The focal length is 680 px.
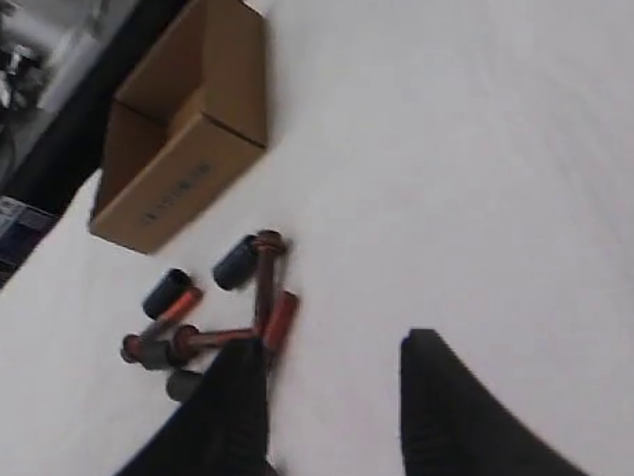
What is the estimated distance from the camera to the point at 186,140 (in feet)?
1.42

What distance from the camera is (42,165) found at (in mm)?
774

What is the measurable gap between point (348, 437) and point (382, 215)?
0.340ft

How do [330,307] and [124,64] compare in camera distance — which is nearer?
[330,307]

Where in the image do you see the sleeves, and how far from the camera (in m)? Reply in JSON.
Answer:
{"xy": [237, 260], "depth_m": 0.399}

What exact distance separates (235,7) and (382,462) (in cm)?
36.4

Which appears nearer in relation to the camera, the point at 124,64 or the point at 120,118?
the point at 120,118

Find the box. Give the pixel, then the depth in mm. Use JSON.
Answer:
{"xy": [181, 139], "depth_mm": 430}

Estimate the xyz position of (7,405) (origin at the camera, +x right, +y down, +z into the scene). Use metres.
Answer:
(-0.281, 0.151, 0.646)

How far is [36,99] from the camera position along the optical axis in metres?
0.79

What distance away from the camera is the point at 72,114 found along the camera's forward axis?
2.361ft

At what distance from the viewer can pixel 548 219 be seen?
0.26 metres

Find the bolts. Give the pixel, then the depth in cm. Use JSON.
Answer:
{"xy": [271, 269], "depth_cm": 37.9}

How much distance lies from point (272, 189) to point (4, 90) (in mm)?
532

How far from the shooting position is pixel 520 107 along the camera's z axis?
291 mm

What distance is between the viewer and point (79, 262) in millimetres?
653

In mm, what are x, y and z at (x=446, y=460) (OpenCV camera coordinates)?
(15, 26, 83)

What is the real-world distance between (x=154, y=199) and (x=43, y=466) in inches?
8.67

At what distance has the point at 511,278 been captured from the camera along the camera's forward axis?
0.26 meters
